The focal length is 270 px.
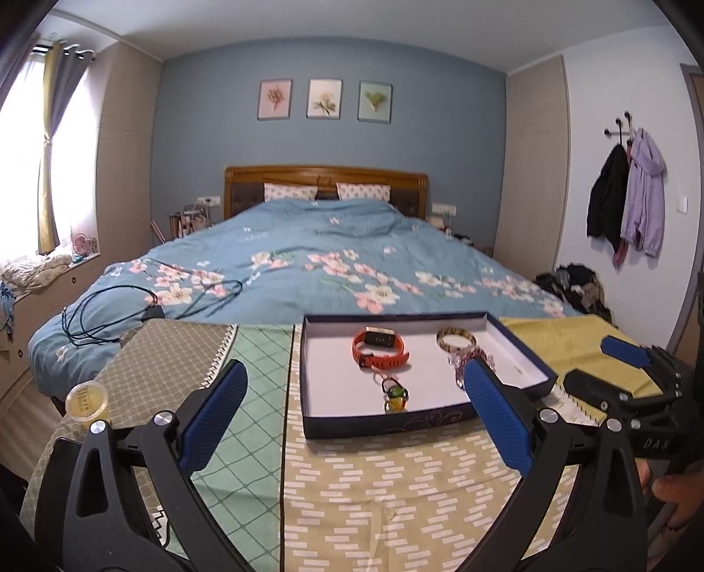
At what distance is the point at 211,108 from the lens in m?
1.898

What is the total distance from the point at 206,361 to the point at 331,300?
13.58 inches

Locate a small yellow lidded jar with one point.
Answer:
(87, 399)

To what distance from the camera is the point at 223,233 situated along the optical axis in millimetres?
1298

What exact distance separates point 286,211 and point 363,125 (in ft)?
3.516

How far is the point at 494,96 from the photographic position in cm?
202.7

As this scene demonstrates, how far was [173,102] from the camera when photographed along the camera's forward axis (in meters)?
1.794

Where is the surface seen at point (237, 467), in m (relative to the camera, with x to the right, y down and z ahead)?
(-0.095, 0.150, 0.168)

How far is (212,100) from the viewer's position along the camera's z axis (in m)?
1.864

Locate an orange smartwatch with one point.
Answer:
[379,350]

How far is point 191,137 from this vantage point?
1.969 metres

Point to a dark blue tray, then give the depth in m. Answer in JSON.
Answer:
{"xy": [387, 426], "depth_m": 0.216}

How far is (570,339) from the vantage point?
38.1 cm

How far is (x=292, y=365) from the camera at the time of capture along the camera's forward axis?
12.22 inches

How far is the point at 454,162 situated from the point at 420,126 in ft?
1.557

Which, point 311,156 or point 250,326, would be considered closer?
point 250,326

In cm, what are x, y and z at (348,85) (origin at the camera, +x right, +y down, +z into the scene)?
(-5.5, -177.5, 196.0)

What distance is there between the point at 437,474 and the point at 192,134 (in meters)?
2.886

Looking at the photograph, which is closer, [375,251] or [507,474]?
[507,474]

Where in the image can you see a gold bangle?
(456, 339)

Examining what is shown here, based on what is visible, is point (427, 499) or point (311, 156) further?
point (311, 156)

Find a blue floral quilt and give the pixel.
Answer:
[330, 255]
